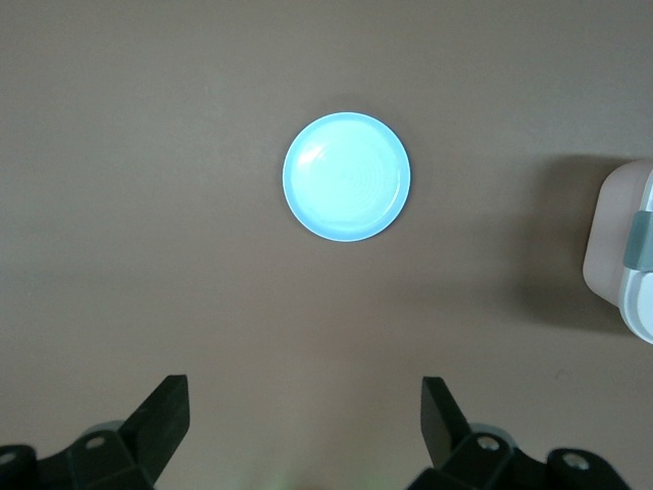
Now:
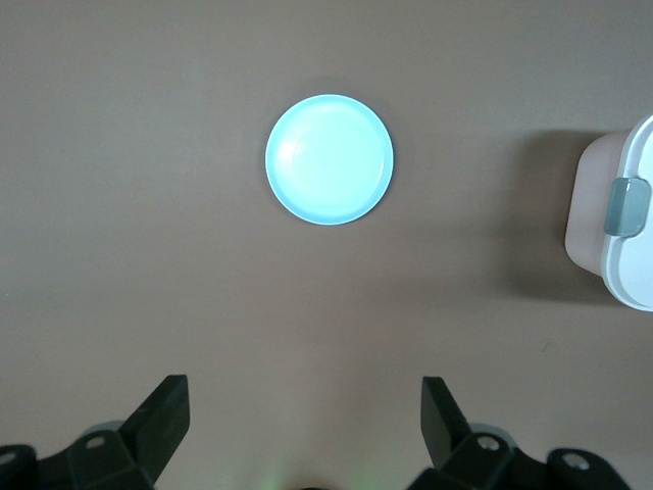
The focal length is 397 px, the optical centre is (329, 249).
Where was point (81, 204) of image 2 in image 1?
[103, 210]
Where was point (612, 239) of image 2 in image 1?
[631, 272]
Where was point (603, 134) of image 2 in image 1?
[628, 161]
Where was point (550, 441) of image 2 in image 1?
hidden
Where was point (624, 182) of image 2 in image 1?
[647, 216]
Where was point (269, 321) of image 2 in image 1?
[280, 332]
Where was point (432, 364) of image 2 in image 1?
hidden
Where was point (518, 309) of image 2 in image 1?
[532, 334]
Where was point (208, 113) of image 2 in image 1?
[229, 126]
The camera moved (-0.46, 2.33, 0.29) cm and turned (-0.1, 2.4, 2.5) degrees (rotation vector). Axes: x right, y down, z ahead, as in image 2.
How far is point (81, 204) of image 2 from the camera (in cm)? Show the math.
In image 1: (103, 210)
Lens distortion: small
Without the rotation = (103, 210) rotated by (0.1, -2.4, -2.5) degrees = (79, 219)
Disparity in y = 219 - 204 = 15 px
Pixels from centre = 219 - 249 = -30 px
Depth = (focal length * move down - pixels from centre * move ahead) / disparity = (397 * 2.33 - (-30) * 0.29) / 15 = (925.01 - (-8.7)) / 15 = 933.71 / 15 = 62.2 cm
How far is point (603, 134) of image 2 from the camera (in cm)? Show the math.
In image 1: (628, 161)
Lens distortion: small
Without the rotation = (628, 161) rotated by (0.1, -2.4, -2.5) degrees = (599, 151)
Disparity in y = 151 - 134 = 17 px
Pixels from centre = 151 - 249 = -98 px
Depth = (focal length * move down - pixels from centre * move ahead) / disparity = (397 * 2.33 - (-98) * 0.29) / 17 = (925.01 - (-28.42)) / 17 = 953.43 / 17 = 56.1 cm
